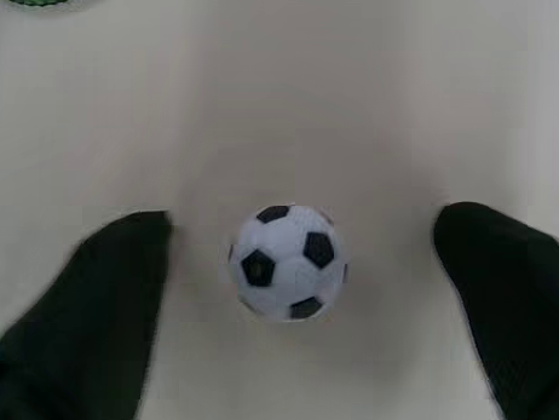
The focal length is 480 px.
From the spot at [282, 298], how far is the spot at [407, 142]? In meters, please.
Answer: Looks like 0.045 m.
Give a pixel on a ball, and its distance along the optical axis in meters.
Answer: [287, 262], 0.087 m
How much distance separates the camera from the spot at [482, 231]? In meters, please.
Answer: 0.083 m or so.
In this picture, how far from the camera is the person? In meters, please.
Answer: I don't see a person.
